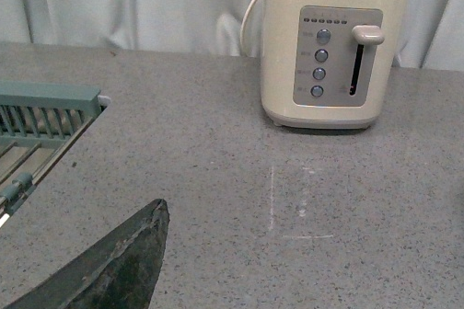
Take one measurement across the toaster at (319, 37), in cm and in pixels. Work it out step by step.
Real span ~ 15.0 cm
Edge pixels: (263, 35), (396, 42)
Span in pixels = sqrt((396 - 263)**2 + (42 - 35)**2) = 133 px
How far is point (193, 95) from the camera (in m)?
0.545
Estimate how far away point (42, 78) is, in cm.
57.3
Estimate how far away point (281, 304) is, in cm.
26.8
